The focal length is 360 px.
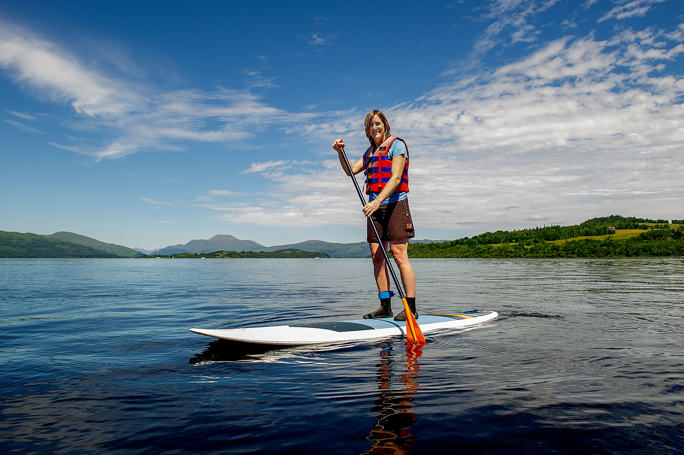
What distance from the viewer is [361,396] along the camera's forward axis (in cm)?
315

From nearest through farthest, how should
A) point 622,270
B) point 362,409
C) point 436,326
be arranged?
point 362,409
point 436,326
point 622,270

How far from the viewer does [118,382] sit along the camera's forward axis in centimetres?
370

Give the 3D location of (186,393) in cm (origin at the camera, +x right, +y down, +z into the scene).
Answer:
(-142, 152, 331)

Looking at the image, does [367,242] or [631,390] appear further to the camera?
[367,242]

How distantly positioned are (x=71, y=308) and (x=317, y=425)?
10.8 m

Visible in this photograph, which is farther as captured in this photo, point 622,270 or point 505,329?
point 622,270

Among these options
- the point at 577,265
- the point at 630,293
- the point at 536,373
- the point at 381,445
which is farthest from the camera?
the point at 577,265

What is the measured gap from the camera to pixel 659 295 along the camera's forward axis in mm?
11414

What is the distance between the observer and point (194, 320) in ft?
26.7

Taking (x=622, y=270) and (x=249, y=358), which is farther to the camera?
(x=622, y=270)

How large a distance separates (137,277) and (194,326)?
2432 centimetres

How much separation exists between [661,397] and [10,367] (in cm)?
672

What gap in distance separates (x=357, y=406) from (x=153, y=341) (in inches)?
168

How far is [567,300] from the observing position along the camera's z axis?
10758 millimetres

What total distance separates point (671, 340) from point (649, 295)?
26.3ft

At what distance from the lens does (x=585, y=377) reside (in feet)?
11.9

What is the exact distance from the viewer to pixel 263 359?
4.49 m

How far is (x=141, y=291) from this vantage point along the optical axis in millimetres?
15898

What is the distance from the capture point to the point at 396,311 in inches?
341

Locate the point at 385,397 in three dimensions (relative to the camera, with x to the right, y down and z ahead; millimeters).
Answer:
(373, 1470, 3121)

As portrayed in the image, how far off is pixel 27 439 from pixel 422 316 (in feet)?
19.3

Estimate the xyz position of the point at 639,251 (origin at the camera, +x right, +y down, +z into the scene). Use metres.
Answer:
(62.76, 5.15, 76.12)
